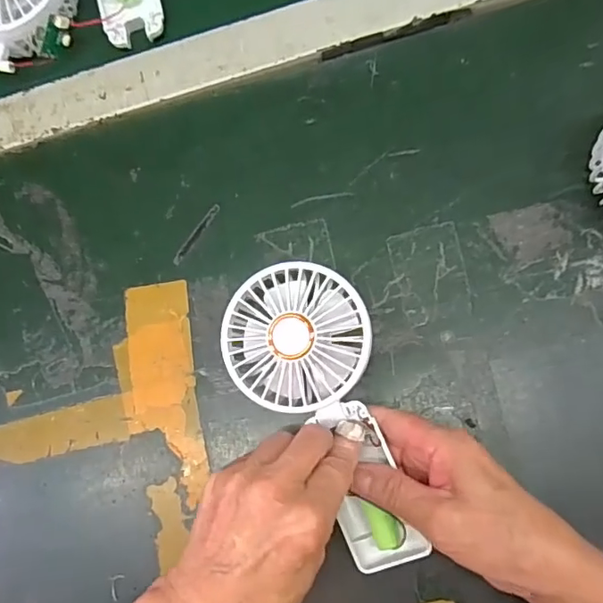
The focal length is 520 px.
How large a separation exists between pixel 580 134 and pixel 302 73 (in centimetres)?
19.1

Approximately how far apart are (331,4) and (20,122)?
238 mm

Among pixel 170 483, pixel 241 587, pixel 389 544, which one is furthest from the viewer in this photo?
pixel 170 483

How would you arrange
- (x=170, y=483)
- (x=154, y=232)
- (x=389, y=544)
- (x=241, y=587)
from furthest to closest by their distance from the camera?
(x=154, y=232), (x=170, y=483), (x=389, y=544), (x=241, y=587)

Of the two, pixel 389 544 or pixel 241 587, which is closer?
pixel 241 587

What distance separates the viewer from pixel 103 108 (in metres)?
0.384

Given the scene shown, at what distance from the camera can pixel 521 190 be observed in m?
0.370

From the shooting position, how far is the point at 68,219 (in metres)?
0.374

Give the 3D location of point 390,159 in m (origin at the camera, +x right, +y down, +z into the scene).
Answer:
(0.059, -0.096, 0.377)

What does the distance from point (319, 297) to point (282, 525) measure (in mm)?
131

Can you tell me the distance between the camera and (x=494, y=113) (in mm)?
383

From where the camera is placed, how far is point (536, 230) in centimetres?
36.3

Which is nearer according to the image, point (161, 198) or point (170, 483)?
point (170, 483)

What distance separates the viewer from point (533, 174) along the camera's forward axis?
0.372 metres

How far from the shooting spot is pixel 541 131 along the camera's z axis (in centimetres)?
38.0

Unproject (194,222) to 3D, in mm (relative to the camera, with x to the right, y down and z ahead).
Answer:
(-77, -55, 372)

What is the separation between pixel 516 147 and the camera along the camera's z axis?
378 millimetres

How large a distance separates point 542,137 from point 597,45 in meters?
0.071

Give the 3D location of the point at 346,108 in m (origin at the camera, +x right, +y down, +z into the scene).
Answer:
(0.029, -0.134, 0.386)

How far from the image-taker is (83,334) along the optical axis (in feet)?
1.169

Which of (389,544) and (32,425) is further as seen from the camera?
(32,425)

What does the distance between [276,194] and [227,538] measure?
232mm

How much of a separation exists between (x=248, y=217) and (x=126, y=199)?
91 millimetres
